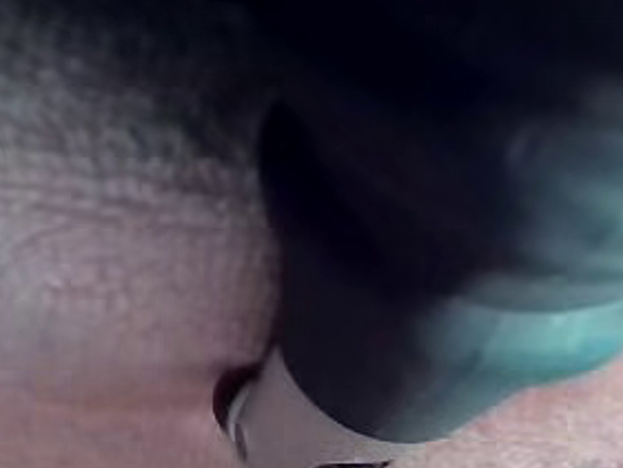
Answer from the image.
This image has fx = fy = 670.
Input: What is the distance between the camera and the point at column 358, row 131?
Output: ~7.9 centimetres.
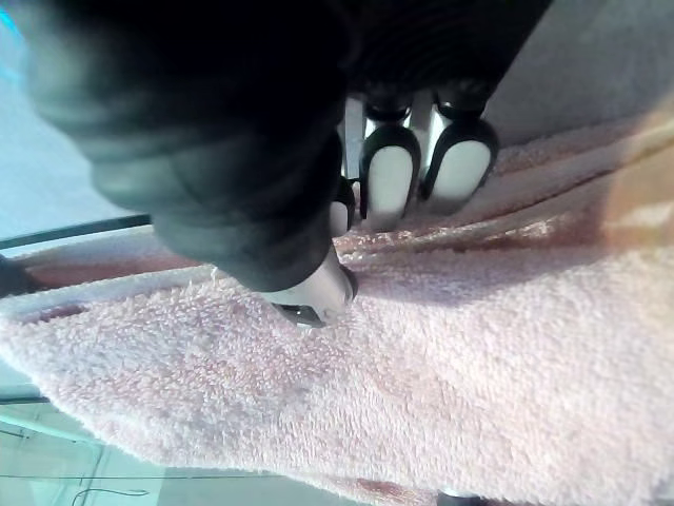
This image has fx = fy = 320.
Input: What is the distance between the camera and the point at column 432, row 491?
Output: ~14.6 centimetres.
